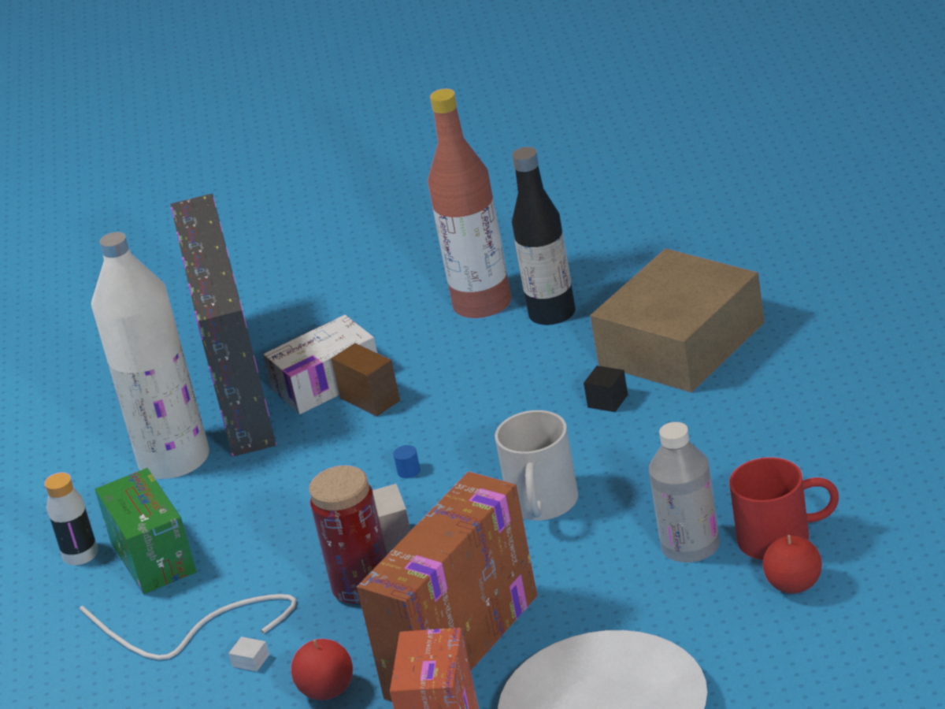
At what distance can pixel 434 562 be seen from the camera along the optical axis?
2.69m

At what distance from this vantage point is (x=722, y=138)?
11.835 feet

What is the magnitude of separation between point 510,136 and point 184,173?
471mm

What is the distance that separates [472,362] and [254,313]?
33.9cm

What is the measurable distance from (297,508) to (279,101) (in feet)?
3.32

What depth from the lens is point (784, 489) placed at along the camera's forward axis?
2879 millimetres

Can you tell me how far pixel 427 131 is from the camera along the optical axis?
3.76m

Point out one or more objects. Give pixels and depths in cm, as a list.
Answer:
- jar [346,528]: 283.3 cm
- mug [538,463]: 292.6 cm

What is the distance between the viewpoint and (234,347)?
10.138ft

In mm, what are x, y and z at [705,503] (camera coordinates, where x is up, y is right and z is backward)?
(-160, 250, -2833)

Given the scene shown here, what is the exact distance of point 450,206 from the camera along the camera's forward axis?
3.25m

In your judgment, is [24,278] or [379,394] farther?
[24,278]

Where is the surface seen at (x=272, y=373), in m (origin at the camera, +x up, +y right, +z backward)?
(-0.023, -0.246, -3.244)

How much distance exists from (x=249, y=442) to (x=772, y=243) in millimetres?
723

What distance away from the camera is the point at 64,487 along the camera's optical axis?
2.99 metres

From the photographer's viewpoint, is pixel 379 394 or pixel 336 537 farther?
pixel 379 394

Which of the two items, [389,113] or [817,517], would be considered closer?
[817,517]

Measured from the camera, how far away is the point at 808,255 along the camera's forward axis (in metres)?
3.33
